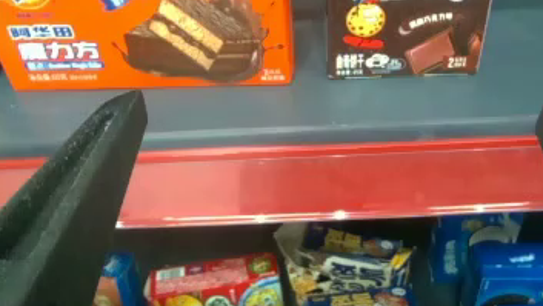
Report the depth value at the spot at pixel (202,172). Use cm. Roughly 26.7 cm from the viewpoint.
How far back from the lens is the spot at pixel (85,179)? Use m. Close to 0.099 m.
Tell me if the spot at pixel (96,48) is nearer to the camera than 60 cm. yes
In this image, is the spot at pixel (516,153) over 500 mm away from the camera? no
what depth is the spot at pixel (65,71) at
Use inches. 11.4 in.
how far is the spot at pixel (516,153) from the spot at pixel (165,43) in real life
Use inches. Straight line: 7.7 in.
